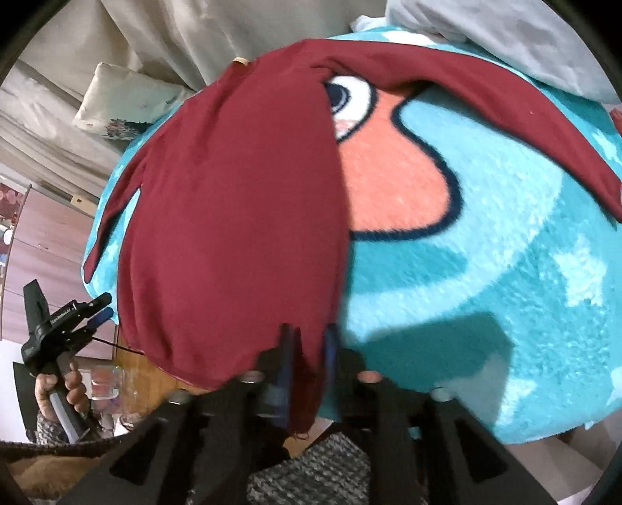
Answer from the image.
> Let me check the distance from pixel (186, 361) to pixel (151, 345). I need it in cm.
Estimated: 5.4 centimetres.
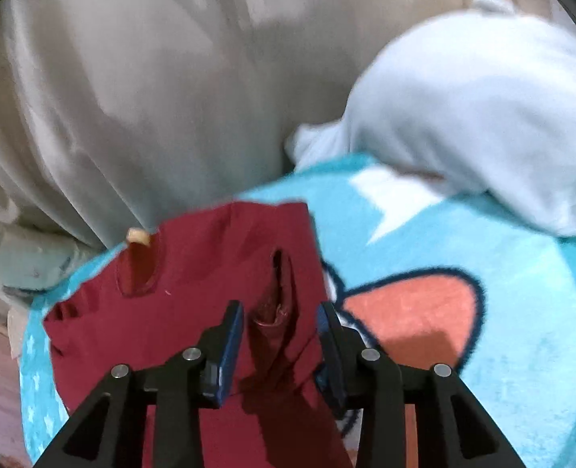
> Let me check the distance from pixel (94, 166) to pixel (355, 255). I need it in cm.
Estimated: 34.6 centimetres.
